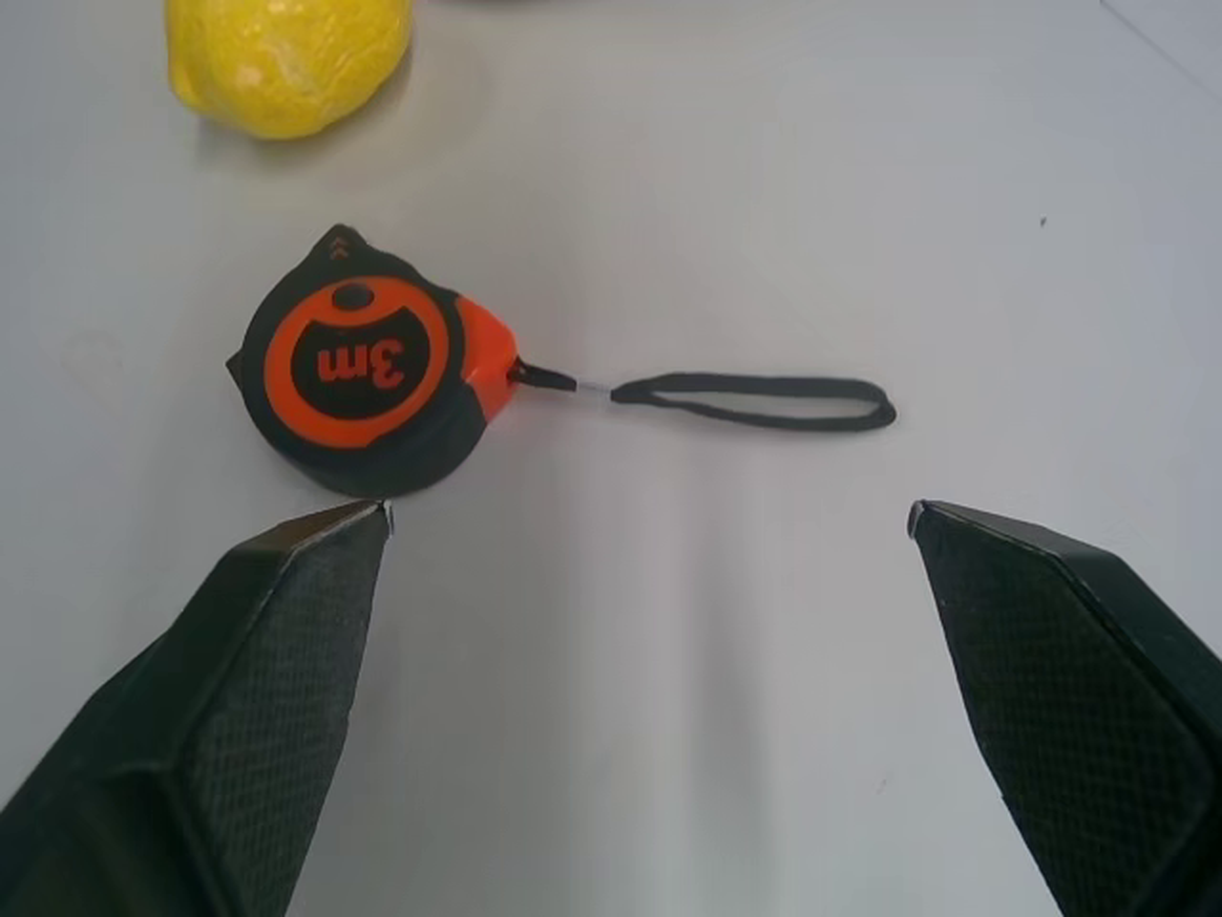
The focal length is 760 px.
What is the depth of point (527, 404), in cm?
20.4
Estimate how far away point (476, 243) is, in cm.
22.4
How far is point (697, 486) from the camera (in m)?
0.194
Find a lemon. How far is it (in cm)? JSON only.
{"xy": [287, 63], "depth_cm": 19.9}
